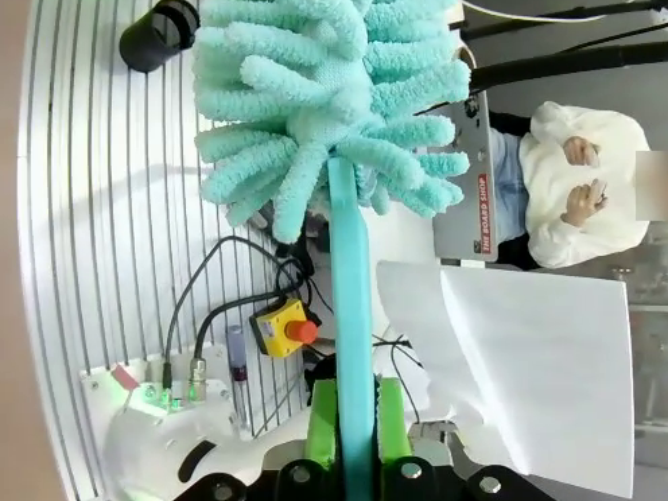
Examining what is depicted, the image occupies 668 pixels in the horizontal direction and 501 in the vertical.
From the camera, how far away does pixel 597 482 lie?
0.79m

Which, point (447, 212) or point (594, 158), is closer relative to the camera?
point (447, 212)

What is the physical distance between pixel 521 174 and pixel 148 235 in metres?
1.28

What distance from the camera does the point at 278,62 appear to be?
0.393 feet

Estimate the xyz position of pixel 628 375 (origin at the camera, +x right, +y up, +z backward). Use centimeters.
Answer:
(38.7, -15.9, -54.8)

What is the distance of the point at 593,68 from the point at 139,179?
1.928ft

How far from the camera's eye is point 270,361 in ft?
2.68

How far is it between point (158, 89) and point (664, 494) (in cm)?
290.4

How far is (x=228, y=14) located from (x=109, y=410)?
615 mm

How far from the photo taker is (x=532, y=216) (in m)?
1.53

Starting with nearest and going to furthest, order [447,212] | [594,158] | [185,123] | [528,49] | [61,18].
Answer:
[61,18]
[185,123]
[447,212]
[594,158]
[528,49]

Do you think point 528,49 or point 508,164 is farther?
point 528,49

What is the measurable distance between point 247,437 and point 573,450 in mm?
581

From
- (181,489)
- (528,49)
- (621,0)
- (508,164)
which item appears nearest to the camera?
(181,489)

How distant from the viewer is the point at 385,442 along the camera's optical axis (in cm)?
11.8

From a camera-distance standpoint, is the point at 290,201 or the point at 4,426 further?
the point at 4,426

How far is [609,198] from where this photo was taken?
1339mm

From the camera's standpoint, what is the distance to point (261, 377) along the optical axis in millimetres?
801

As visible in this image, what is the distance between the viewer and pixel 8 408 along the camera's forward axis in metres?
0.39

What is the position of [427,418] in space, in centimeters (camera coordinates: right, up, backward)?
(17.4, -30.9, -85.8)

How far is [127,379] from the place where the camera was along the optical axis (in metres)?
0.62

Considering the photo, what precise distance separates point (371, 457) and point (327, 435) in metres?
0.01

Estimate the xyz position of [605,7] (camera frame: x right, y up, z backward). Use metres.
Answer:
(0.654, 0.604, -0.963)
